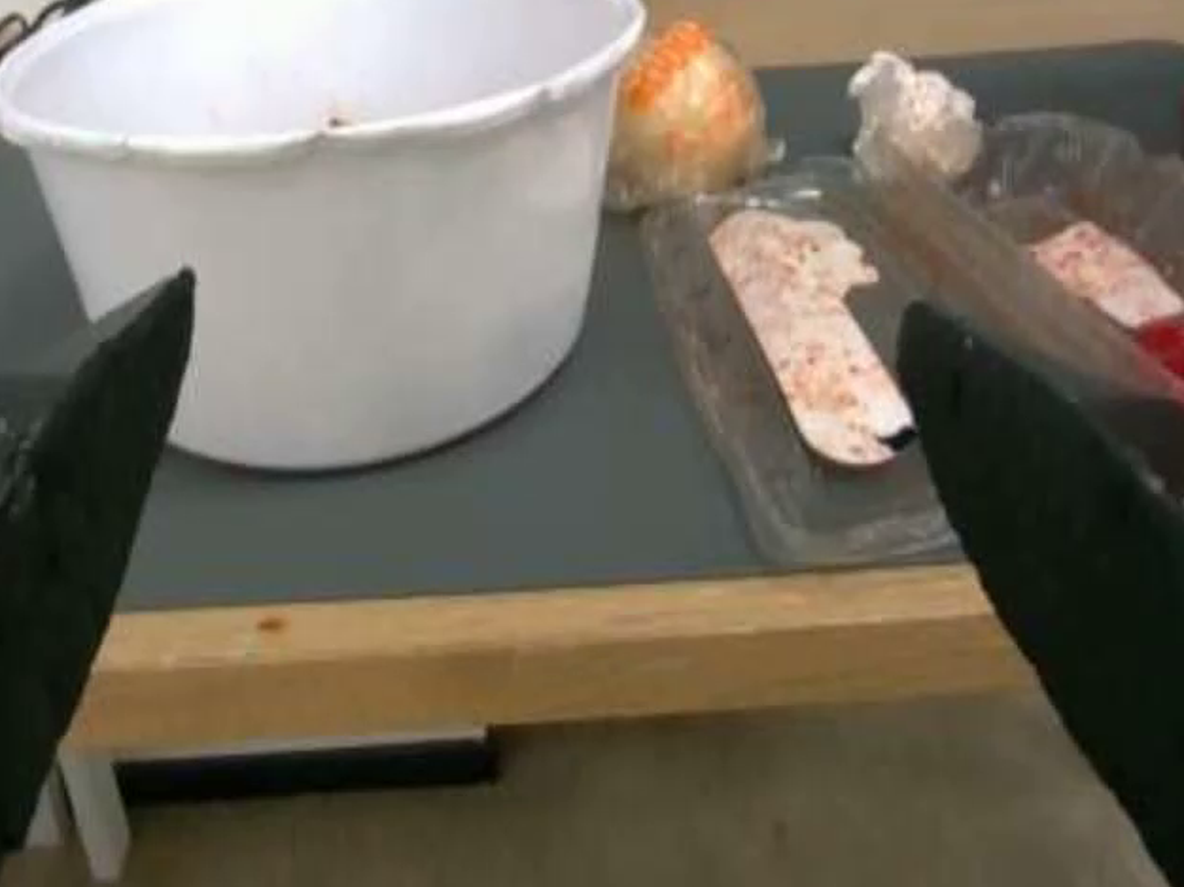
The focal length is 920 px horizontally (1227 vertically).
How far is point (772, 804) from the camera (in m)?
1.107
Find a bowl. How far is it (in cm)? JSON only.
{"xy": [394, 69], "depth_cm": 42.1}
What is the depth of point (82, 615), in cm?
9.4
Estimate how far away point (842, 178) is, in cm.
41.2
